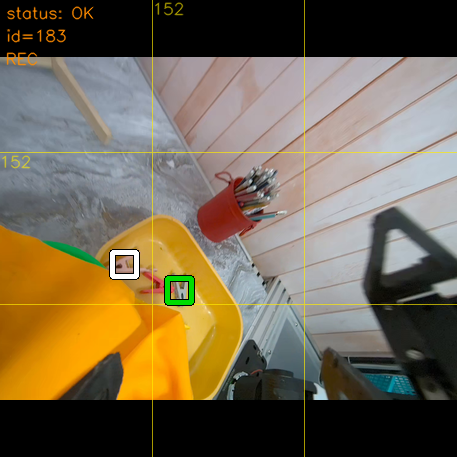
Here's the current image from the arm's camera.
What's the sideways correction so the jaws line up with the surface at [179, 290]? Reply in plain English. Approximately 7.0 cm to the left.
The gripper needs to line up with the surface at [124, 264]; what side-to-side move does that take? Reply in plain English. I'd say 14.2 cm to the left.
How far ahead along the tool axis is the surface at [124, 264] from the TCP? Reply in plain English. The surface at [124, 264] is 19.3 cm ahead.
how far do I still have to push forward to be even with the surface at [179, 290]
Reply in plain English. 21.6 cm forward.
